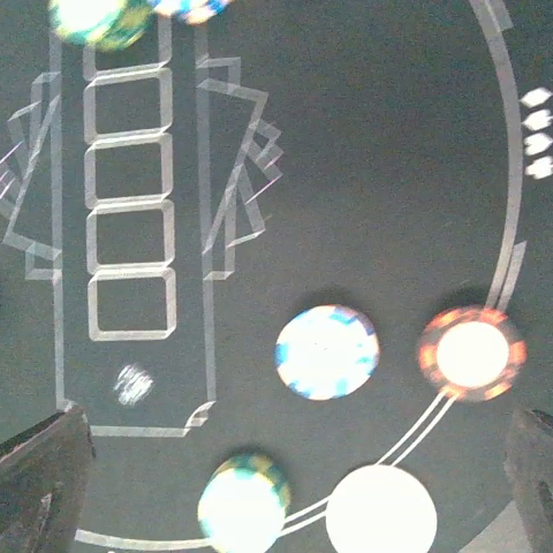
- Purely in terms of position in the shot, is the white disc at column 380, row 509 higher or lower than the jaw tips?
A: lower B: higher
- A
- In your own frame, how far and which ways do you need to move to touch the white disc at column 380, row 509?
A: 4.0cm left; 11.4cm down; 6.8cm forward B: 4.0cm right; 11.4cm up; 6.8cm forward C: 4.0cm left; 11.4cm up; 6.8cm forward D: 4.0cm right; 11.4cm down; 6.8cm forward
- D
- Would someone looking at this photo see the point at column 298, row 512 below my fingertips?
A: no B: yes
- B
